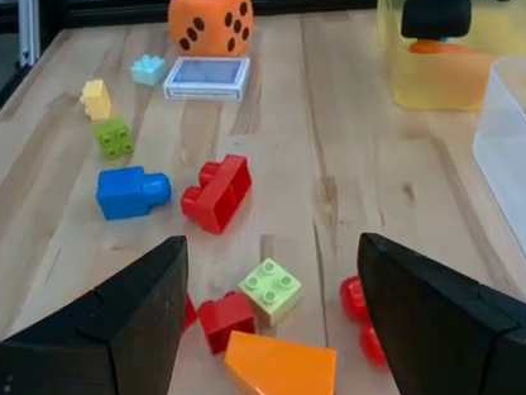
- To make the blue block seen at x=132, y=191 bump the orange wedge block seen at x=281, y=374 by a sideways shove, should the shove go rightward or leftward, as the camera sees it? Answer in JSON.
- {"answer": "rightward"}
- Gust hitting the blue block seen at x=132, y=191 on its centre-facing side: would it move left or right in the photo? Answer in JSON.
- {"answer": "left"}
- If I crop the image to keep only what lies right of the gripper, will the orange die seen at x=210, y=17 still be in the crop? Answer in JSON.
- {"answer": "no"}
